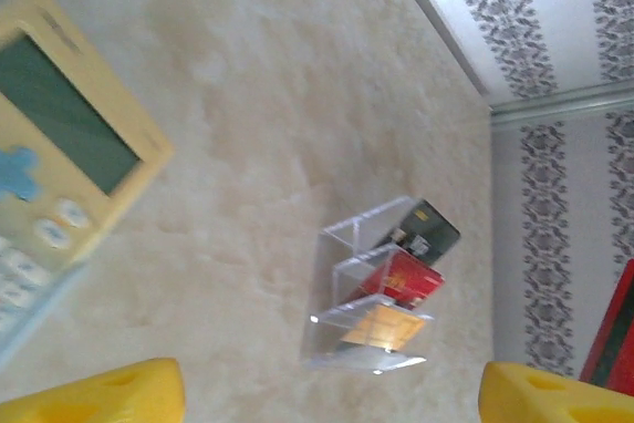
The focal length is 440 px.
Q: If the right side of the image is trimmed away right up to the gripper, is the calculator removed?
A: no
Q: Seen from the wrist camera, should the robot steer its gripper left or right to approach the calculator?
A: left
